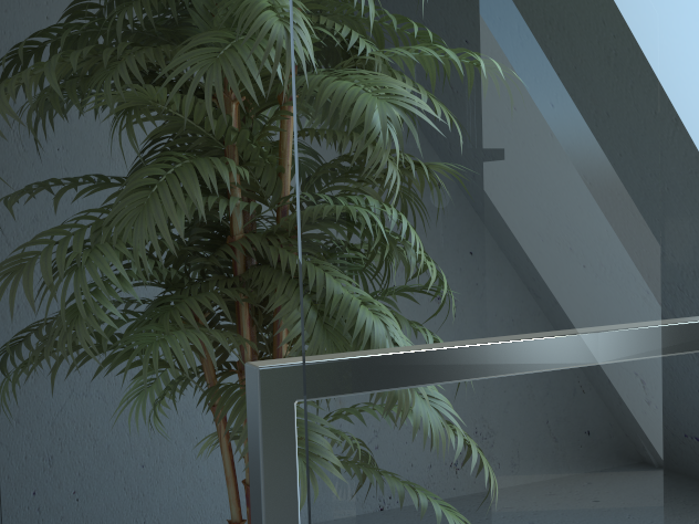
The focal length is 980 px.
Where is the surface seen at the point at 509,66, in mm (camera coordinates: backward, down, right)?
(-686, -137, 112)

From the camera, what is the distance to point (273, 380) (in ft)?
2.40

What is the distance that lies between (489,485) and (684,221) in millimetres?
261

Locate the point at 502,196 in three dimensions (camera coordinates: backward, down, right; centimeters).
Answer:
(-69, -5, 11)

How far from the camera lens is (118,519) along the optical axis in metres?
2.82

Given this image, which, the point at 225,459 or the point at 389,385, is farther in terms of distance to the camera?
the point at 225,459

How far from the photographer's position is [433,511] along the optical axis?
0.67 m

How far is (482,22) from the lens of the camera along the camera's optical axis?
2.22 ft

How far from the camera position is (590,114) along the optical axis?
72 cm

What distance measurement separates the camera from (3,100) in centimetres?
150

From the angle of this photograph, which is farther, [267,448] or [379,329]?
[267,448]

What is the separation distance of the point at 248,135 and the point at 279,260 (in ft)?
0.78

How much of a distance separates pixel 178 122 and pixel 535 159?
1116 millimetres

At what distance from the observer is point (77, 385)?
109 inches

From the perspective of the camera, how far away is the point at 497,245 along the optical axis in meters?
0.69

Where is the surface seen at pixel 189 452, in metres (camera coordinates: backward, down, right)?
(-2.90, 0.56, -0.47)

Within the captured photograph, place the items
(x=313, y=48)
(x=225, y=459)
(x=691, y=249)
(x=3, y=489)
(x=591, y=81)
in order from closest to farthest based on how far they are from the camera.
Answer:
(x=313, y=48) < (x=591, y=81) < (x=691, y=249) < (x=225, y=459) < (x=3, y=489)

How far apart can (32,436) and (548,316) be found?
7.50 feet

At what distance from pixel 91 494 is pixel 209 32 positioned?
67.6 inches

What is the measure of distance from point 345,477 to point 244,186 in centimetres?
122

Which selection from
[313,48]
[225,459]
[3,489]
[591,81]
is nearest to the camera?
[313,48]

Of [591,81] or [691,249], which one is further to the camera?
[691,249]

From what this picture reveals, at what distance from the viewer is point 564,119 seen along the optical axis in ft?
2.32
